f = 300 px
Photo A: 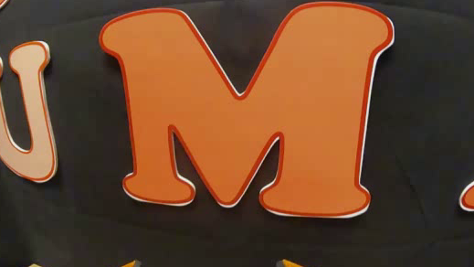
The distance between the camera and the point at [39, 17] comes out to 346 millimeters.
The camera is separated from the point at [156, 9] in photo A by 312 millimeters.
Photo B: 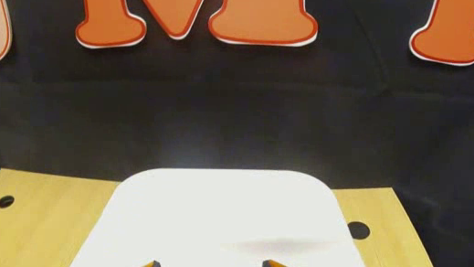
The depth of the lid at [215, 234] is 186 millimeters.
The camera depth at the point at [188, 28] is 359 millimeters.
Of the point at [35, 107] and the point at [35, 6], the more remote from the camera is the point at [35, 107].
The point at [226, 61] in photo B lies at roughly 404 millimeters from the camera.
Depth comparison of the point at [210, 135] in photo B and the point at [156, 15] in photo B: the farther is the point at [210, 135] in photo B.
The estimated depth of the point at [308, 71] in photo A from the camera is 302 millimeters.
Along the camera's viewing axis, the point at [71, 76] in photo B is 423 millimeters out.
